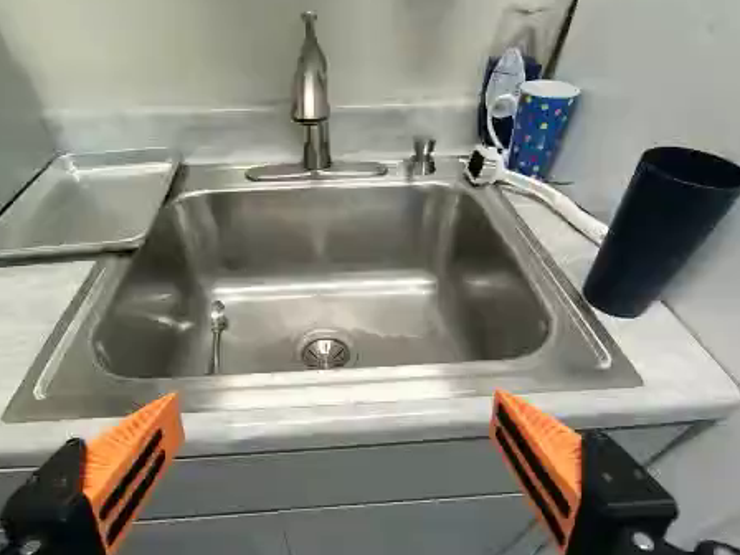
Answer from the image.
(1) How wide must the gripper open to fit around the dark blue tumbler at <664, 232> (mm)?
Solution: about 82 millimetres
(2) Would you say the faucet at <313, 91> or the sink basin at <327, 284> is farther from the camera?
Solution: the sink basin
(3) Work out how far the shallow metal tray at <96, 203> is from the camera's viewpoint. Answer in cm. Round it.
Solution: about 65 centimetres
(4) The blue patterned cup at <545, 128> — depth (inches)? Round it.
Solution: about 24 inches
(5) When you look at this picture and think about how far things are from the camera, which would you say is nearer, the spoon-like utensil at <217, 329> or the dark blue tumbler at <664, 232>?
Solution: the dark blue tumbler
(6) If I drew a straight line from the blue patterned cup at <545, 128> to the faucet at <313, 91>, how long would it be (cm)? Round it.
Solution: about 40 centimetres
